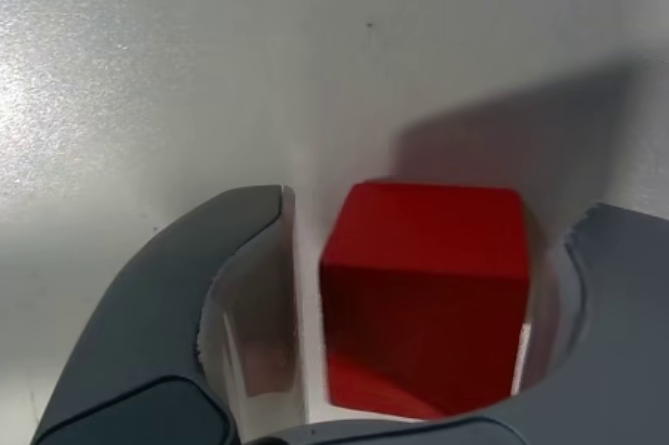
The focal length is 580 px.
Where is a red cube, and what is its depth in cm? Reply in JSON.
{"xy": [423, 264], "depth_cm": 10.6}
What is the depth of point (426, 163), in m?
0.138
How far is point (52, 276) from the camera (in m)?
0.198
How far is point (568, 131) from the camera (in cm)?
12.4
